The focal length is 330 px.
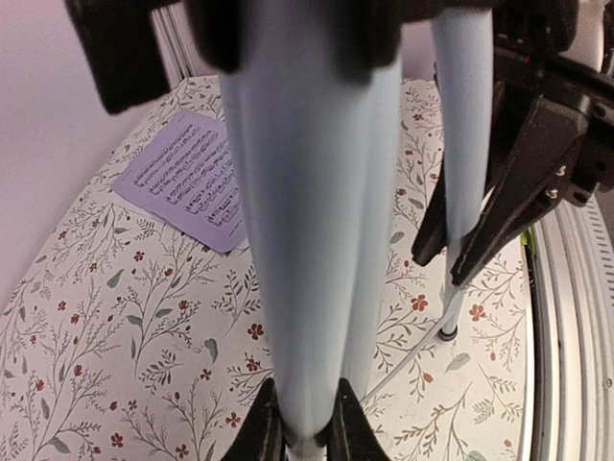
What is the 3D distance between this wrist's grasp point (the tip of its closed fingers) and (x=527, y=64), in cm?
14.6

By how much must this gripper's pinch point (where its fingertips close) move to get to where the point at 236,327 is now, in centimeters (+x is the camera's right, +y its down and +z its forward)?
(-7.0, 5.3, 23.0)

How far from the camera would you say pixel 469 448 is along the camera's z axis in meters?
0.217

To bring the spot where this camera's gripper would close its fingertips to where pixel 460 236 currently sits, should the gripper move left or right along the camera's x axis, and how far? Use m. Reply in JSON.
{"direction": "right", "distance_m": 0.058}

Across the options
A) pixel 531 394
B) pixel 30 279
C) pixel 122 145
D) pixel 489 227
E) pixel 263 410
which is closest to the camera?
pixel 263 410

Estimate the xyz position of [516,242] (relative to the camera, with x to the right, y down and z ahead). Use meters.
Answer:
(0.253, 0.019, 0.335)

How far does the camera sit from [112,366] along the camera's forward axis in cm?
30.6

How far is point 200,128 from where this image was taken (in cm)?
55.7

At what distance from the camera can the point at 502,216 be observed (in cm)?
10.4

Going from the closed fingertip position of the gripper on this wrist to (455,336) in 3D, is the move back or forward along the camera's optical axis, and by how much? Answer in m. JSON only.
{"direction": "forward", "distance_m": 0.192}

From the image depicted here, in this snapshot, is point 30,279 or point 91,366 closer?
point 91,366

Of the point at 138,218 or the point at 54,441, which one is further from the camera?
the point at 138,218

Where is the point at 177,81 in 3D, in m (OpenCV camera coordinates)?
(-0.329, -0.378, 0.754)

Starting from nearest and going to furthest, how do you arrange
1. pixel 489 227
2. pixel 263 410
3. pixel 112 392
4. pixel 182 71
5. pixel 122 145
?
pixel 263 410, pixel 489 227, pixel 112 392, pixel 122 145, pixel 182 71

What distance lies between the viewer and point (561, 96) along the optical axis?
0.089 meters

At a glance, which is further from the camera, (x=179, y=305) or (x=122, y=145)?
(x=122, y=145)

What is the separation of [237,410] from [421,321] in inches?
7.78

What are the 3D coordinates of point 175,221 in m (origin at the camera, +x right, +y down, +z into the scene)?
(-0.176, -0.007, 0.425)

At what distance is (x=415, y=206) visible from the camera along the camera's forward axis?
0.390 meters

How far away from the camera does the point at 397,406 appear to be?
0.255 metres

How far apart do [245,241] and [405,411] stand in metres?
0.259

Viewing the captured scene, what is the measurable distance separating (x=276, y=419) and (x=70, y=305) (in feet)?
1.426

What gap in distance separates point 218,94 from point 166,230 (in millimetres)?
359

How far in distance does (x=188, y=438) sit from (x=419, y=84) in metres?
0.665

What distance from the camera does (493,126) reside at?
0.114 m

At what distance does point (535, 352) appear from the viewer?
0.878ft

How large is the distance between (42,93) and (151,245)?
0.347 m
